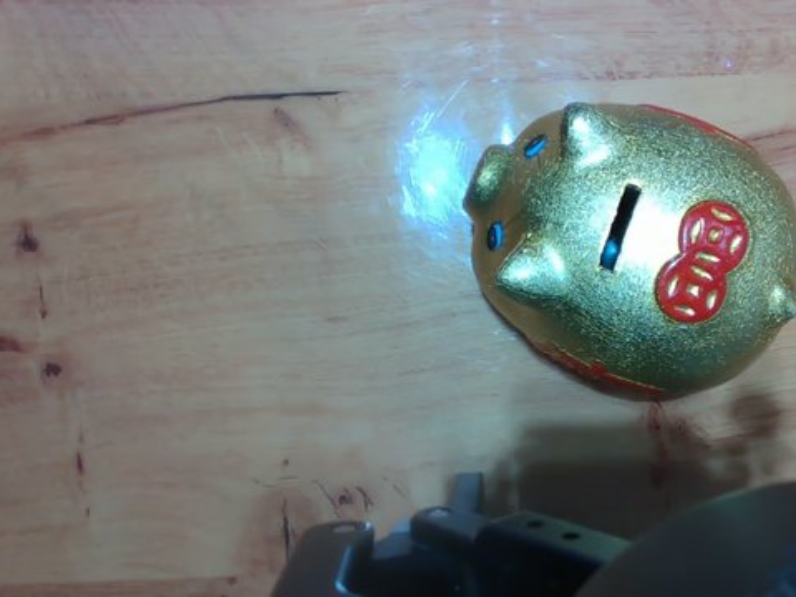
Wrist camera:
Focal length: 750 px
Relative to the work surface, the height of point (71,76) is zero inches.
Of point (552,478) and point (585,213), point (552,478) is lower.
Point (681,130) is four inches above the work surface.
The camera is seventeen inches above the work surface.
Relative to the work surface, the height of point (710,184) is five inches.
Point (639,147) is four inches above the work surface.
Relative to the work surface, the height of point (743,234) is five inches.
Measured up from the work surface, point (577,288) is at four inches.
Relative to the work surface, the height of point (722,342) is four inches.
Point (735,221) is five inches above the work surface.
